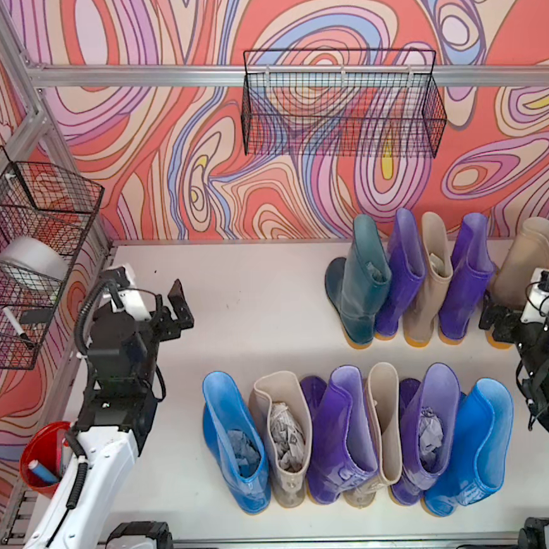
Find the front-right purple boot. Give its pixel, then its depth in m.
(428, 407), 0.754 m
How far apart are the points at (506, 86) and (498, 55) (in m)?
0.07
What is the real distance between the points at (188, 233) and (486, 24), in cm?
83.2
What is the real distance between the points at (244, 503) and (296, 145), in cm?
74.6
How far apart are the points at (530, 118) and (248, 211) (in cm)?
68.5
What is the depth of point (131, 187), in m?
1.13
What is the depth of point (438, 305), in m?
0.89
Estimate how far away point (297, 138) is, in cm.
104.1
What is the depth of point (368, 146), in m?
1.07
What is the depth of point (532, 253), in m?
0.89
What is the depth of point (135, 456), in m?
0.57
